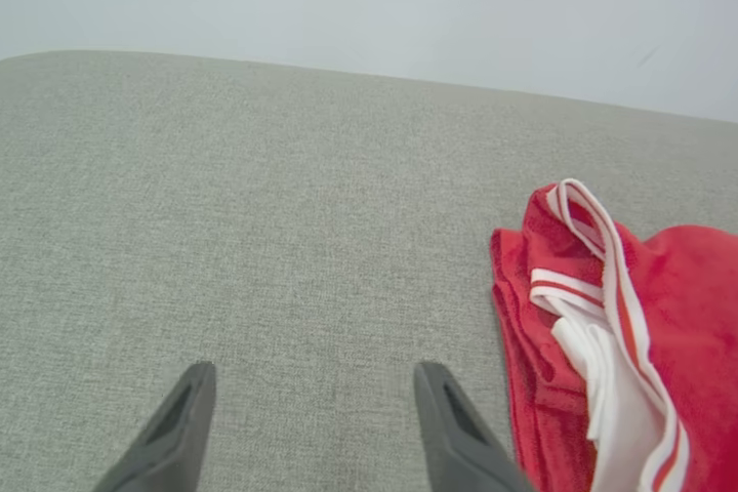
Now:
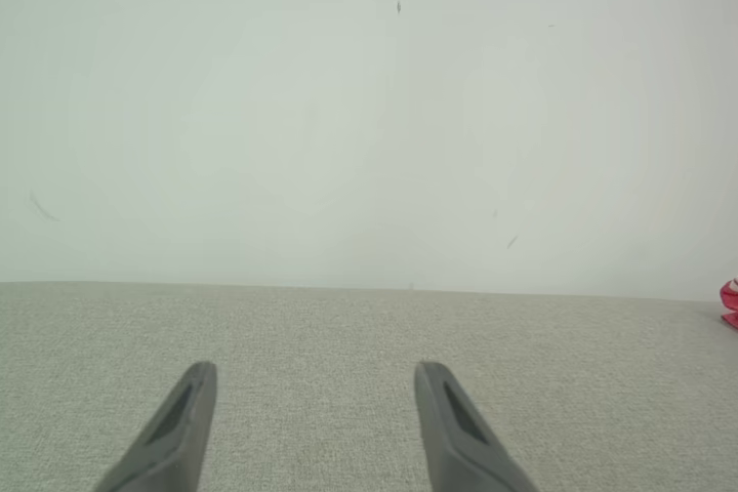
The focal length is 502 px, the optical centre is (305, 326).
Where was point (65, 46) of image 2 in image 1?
out of view
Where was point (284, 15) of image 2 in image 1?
out of view
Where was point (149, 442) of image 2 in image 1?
on the gripper
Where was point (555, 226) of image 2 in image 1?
[710, 40]
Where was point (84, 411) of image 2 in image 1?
[190, 165]
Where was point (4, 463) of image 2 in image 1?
[115, 204]
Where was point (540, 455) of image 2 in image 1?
hidden
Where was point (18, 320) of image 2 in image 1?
[111, 81]
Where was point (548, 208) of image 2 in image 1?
[709, 16]
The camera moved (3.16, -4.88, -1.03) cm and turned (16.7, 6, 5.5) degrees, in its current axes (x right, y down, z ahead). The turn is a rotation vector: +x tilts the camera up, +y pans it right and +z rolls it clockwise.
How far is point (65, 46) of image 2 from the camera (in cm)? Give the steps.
In image 1: out of view, so can't triangulate
Depth: about 49.6 cm
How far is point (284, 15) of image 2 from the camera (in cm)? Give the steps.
In image 1: out of view, so can't triangulate
Depth: about 49.1 cm
